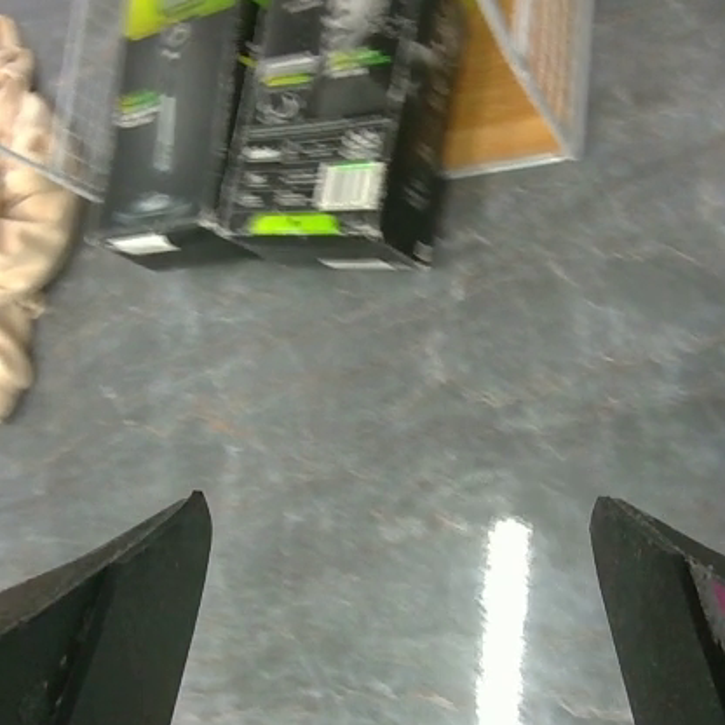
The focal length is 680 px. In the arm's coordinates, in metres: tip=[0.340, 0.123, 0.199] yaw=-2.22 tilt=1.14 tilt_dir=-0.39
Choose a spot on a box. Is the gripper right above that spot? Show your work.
Box: at (335, 155)
Going straight down, the gripper lands at: (603, 538)
Gap right in the picture: about -0.097 m
Gap up in the picture: about 0.182 m
Picture right, in the arm's axes = (cos(yaw), sin(yaw)) = (cos(-2.22), sin(-2.22)) = (-0.605, -0.797)
Picture up, in the arm's axes = (-sin(yaw), cos(yaw)) = (0.797, -0.605)
Move = gap right * picture right + gap up * picture up = -0.097 * (-0.605, -0.797) + 0.182 * (0.797, -0.605) = (0.204, -0.033) m
Goal = tip + move = (0.340, 0.123) + (0.204, -0.033) = (0.544, 0.090) m
Distance to move = sqrt(0.204^2 + (-0.033)^2) = 0.207 m
Lined up (within 0.02 m)? 0.207 >= 0.02, so no
